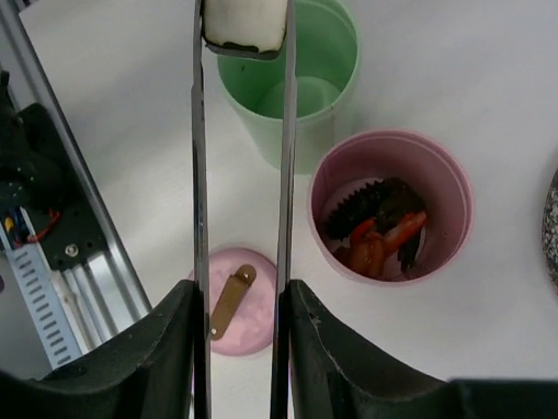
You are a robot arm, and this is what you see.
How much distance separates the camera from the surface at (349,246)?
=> 41.7 cm
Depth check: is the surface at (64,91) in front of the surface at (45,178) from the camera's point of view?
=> No
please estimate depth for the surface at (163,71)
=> 48.8 cm
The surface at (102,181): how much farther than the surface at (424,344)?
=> 7.0 cm
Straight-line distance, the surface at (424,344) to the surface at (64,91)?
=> 48.8 cm
